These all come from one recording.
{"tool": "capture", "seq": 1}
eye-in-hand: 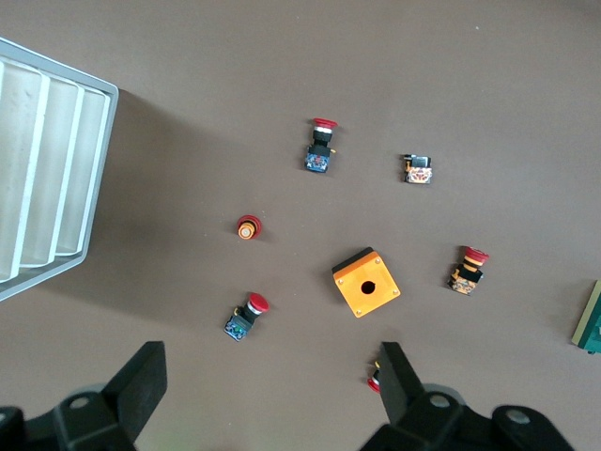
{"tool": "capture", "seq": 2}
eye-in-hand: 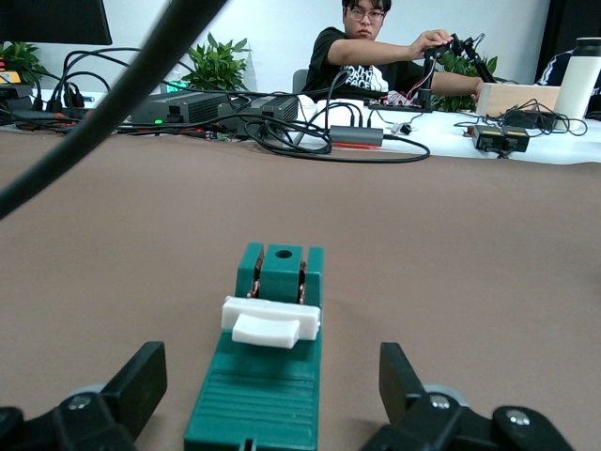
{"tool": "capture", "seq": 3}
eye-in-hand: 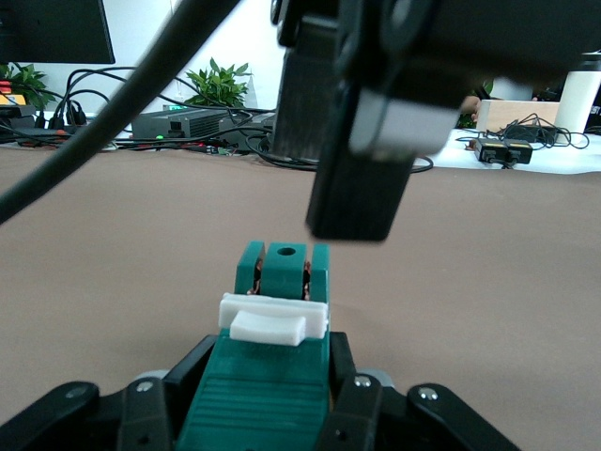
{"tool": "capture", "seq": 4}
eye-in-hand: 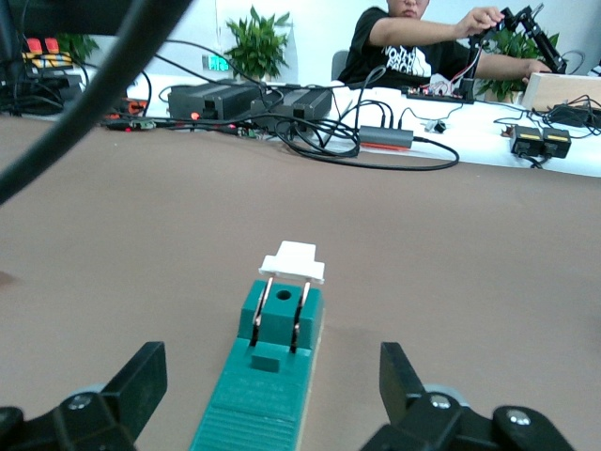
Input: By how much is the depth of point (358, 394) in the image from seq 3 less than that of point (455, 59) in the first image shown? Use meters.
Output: 0.443 metres
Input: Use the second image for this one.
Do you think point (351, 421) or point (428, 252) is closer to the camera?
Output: point (351, 421)
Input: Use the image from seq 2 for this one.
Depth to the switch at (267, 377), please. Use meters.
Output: around 0.138 metres
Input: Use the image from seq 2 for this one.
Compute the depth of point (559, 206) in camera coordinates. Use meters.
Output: around 0.403 metres
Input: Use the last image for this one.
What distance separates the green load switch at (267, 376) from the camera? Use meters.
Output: around 0.180 metres
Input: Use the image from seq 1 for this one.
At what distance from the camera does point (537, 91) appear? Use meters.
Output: around 0.566 metres
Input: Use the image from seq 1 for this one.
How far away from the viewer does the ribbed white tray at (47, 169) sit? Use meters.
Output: around 0.466 metres
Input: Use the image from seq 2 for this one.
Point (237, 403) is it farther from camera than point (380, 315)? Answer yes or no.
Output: no
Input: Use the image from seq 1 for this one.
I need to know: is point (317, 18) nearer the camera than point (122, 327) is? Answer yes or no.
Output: yes
